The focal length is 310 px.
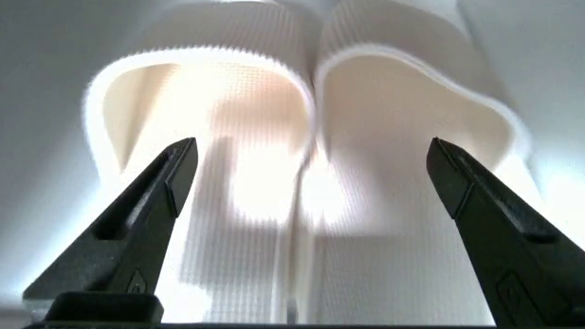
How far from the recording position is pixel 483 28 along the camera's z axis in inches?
8.06

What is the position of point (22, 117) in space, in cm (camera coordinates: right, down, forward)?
(-15.1, -2.6, 17.1)

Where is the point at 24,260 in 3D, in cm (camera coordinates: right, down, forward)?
(-11.9, 4.3, 13.7)

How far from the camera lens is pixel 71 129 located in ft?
0.561

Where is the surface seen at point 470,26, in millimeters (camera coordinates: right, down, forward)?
(125, -97, 215)

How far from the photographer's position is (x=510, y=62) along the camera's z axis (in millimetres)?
180

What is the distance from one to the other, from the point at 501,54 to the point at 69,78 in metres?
0.262

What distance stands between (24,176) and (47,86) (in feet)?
0.193

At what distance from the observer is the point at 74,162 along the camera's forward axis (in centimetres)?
16.2

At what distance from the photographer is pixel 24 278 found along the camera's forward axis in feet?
0.441

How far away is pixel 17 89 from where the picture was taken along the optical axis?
17.8cm

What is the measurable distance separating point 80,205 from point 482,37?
259 mm

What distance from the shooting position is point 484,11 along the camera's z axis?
8.11 inches

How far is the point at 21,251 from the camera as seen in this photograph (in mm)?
139

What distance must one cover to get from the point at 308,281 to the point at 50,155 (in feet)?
0.486

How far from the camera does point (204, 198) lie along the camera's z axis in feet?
0.444
